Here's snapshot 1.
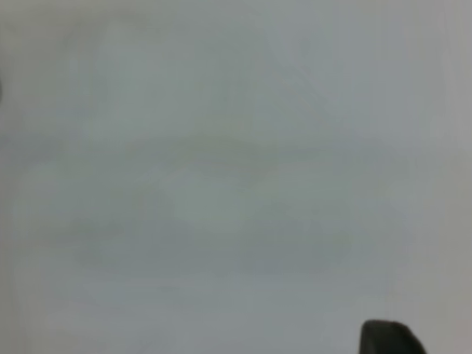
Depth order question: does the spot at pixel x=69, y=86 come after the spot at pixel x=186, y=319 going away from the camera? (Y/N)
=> Y
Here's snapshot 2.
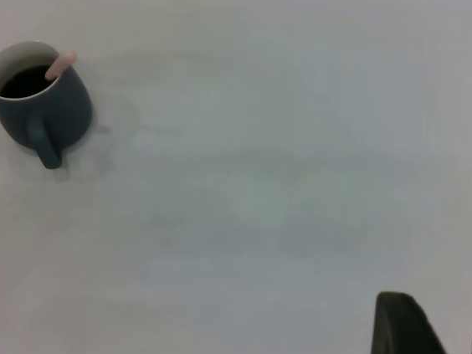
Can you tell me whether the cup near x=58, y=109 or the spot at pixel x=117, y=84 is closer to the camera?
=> the cup near x=58, y=109
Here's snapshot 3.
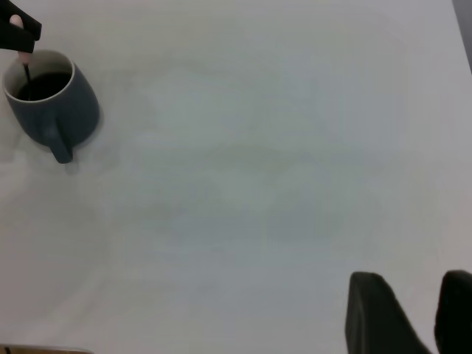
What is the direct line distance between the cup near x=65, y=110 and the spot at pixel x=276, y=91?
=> 27.2 cm
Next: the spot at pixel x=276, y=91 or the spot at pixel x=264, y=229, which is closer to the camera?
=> the spot at pixel x=264, y=229
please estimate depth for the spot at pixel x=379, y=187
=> 53.9 cm
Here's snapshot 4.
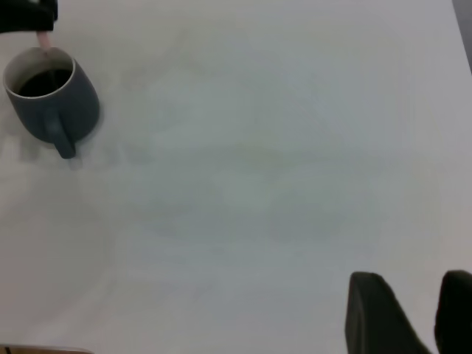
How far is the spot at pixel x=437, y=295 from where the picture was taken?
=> 47.4 cm
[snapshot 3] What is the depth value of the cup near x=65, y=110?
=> 51.6 cm
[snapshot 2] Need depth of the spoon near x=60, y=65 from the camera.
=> 51.1 cm
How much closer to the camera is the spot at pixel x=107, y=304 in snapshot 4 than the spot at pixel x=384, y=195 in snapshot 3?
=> 7.3 cm
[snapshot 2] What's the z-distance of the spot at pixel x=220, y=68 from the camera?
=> 62.7 cm
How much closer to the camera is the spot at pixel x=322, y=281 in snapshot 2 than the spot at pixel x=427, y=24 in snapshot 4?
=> 19.7 cm
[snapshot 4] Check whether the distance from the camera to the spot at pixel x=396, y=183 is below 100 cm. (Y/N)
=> Y
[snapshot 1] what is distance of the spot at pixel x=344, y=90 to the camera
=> 60.3 cm
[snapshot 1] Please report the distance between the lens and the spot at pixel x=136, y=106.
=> 57.5 cm
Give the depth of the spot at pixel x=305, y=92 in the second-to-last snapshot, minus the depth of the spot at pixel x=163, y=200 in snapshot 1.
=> 8.3 cm
